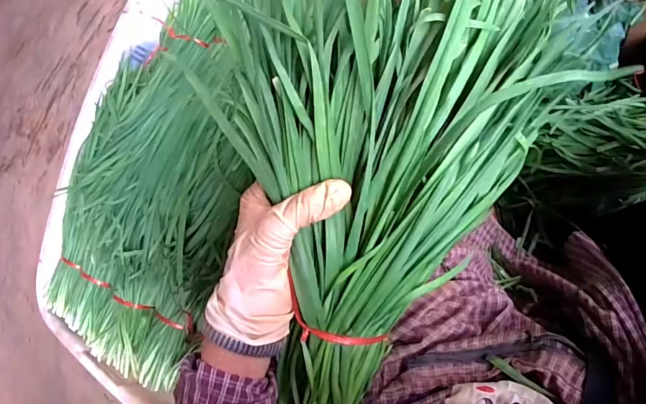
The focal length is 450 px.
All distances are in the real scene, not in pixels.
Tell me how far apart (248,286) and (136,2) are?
2.178 ft

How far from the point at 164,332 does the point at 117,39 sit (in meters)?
0.512

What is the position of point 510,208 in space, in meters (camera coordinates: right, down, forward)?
(0.302, 0.016, 0.675)

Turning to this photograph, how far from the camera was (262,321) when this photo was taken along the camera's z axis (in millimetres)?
309

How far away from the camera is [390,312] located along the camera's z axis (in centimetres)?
33.4

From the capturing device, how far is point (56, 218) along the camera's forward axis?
69.1cm

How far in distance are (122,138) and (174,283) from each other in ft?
0.774

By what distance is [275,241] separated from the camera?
300 millimetres

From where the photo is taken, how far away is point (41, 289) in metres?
0.670

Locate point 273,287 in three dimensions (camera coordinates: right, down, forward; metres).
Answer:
(-0.035, 0.061, 0.311)

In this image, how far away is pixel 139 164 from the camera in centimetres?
56.7

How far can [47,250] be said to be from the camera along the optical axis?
26.80 inches

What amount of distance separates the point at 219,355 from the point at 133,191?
31.8cm

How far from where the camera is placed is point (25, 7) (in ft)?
5.789

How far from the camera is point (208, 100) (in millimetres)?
319

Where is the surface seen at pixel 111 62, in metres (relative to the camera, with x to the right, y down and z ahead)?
(-0.387, -0.237, 0.706)
